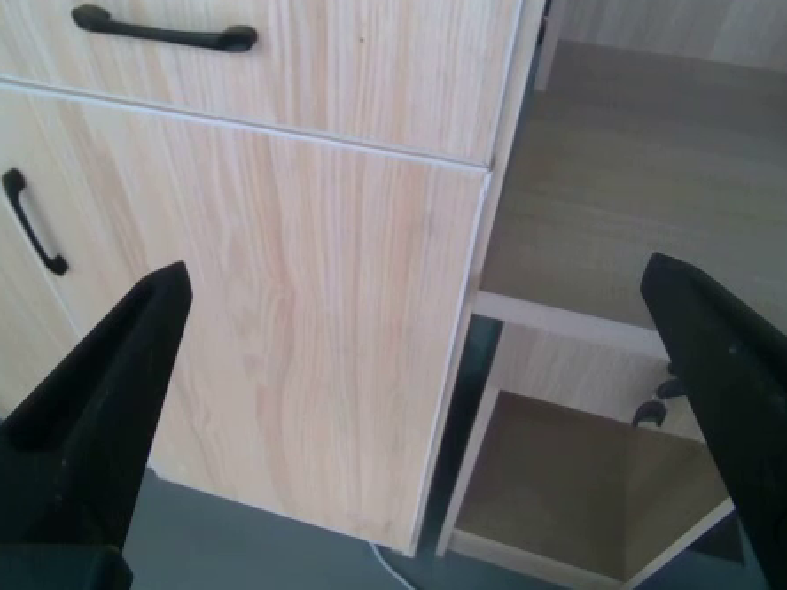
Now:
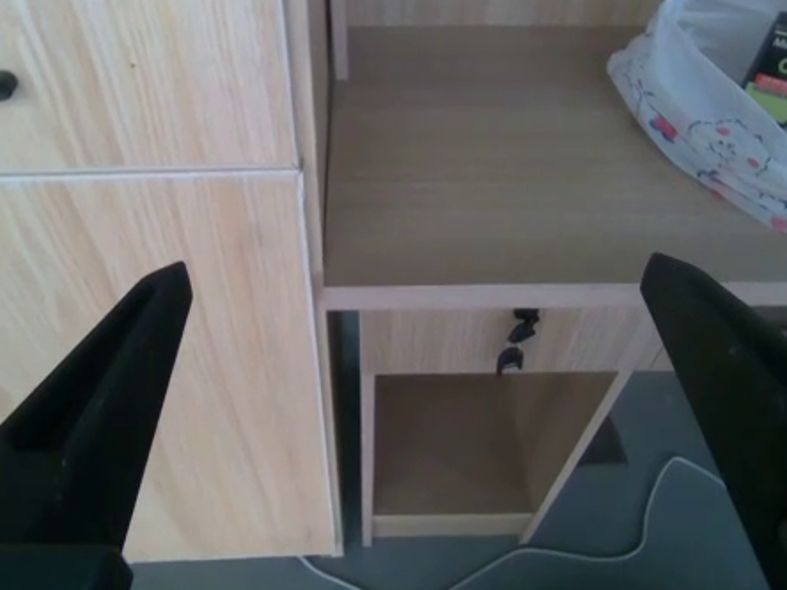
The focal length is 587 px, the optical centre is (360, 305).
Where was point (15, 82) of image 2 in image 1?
[255, 38]
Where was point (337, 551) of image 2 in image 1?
[409, 551]
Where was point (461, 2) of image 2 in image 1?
[688, 33]
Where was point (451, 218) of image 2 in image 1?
[624, 252]
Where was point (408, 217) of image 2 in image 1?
[579, 240]
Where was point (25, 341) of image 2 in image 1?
[194, 271]
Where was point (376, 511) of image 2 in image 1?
[458, 524]
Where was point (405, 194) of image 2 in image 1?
[581, 217]
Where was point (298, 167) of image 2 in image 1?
[488, 166]
